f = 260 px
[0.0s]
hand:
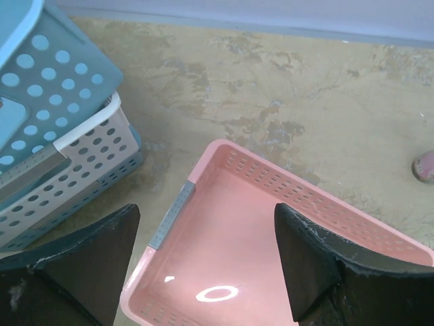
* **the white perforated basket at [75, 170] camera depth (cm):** 24.2
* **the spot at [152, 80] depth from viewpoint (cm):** 42.0
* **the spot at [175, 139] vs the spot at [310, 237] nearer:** spot at [310, 237]
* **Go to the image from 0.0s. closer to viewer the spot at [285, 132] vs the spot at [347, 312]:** spot at [347, 312]
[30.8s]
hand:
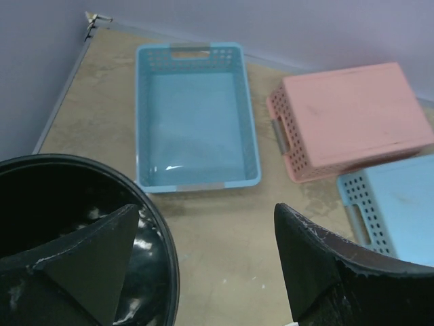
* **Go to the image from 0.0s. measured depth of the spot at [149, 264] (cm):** 27.0
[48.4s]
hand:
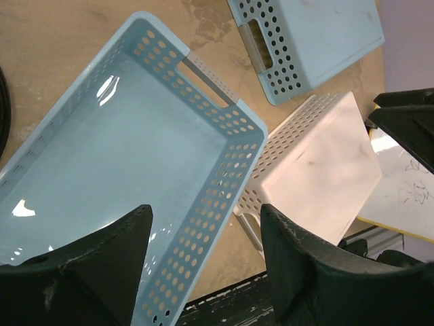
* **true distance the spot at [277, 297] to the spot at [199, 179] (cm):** 29.1
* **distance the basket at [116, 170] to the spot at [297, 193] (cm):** 24.9
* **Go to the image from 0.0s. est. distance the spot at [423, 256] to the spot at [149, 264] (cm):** 31.0
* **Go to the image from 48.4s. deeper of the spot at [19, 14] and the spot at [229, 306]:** spot at [229, 306]
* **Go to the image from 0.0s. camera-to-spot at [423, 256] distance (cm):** 30.2
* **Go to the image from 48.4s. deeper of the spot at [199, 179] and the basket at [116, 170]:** spot at [199, 179]
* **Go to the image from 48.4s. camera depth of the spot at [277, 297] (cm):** 10.7
